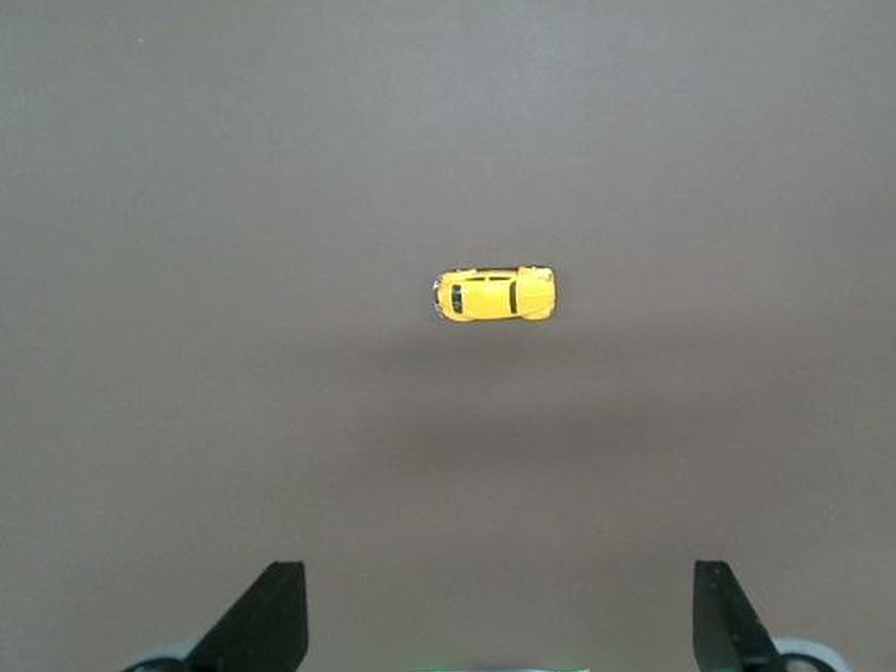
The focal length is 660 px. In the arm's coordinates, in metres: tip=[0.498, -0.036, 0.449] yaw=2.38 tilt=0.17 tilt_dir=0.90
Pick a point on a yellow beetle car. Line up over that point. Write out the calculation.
Yellow beetle car: at (472, 294)
Spot straight below the gripper: (523, 267)
Error right in the image ≈ -0.046 m
Error up in the image ≈ -0.019 m
Image right, in the arm's axes = (cos(yaw), sin(yaw)) = (cos(2.38), sin(2.38)) = (-0.724, 0.690)
Image up, in the arm's axes = (-sin(yaw), cos(yaw)) = (-0.690, -0.724)
Move = error right · image right + error up · image up = -0.046 · (-0.724, 0.690) + (-0.019) · (-0.690, -0.724) = (0.046, -0.018) m
Goal = tip + move = (0.498, -0.036) + (0.046, -0.018) = (0.544, -0.054) m
Length of the move = √(0.046² + (-0.018)²) = 0.049 m
Already lined up (within 0.02 m)? 0.049 ≥ 0.02, so no
